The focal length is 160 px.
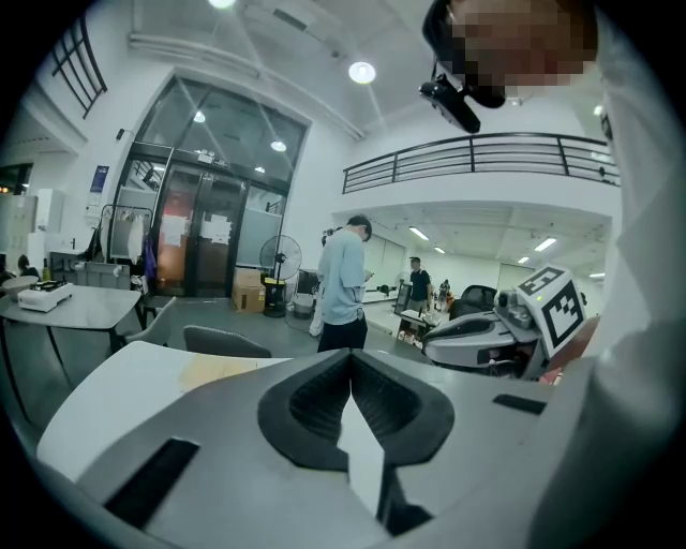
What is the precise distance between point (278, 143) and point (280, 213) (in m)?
1.661

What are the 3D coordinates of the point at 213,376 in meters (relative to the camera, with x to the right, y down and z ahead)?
(-0.380, 0.301, 0.340)

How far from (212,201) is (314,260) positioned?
2.488 meters

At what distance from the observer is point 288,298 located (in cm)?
322.7

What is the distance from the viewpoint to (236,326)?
6.700ft

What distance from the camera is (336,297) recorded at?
1.043 m

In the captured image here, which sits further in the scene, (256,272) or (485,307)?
(256,272)

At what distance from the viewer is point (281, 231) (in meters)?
3.431

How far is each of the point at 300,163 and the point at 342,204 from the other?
1.369 meters

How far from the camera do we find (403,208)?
2.932 metres

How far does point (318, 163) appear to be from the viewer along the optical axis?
11.209 feet

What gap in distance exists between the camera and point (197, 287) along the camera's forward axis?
2.458 metres

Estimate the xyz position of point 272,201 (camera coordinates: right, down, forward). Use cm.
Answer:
(-162.9, -160.7, 325.5)

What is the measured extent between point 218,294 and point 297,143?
152.12 inches

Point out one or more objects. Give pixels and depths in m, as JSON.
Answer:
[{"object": "grey chair", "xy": [220, 344], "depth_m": 0.528}, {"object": "tan sheet", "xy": [220, 372], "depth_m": 0.367}, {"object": "person", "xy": [343, 284], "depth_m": 1.001}]

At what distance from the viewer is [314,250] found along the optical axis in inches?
148.30
